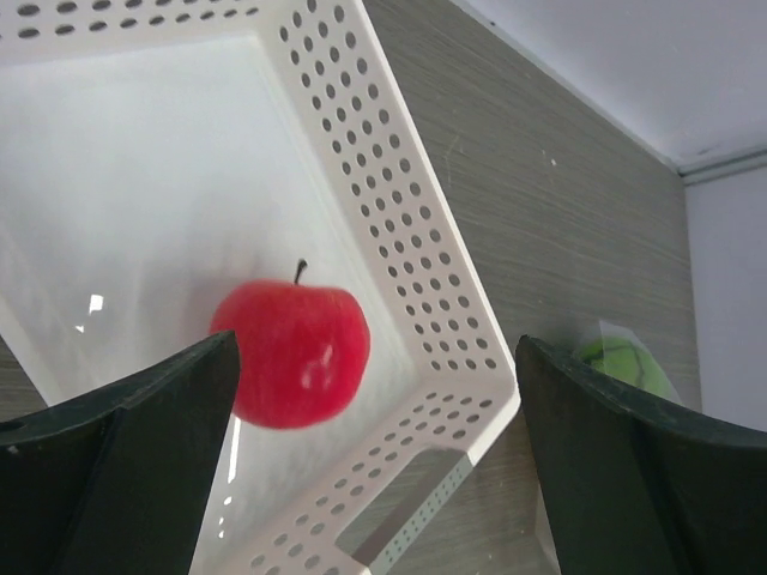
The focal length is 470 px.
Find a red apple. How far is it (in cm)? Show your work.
Position in the image: (302, 334)
Edge pixels: (275, 280), (316, 422)
Span in the image = sqrt((316 - 275)^2 + (422 - 280)^2) = 148 px
Actual span ≈ 6.8 cm
Distance from the camera = focal length * actual span / span in the image = 470 * 6.8 / 148 = 21.6 cm
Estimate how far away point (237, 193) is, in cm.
27.6
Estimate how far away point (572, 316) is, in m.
0.500
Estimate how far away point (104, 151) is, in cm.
23.2
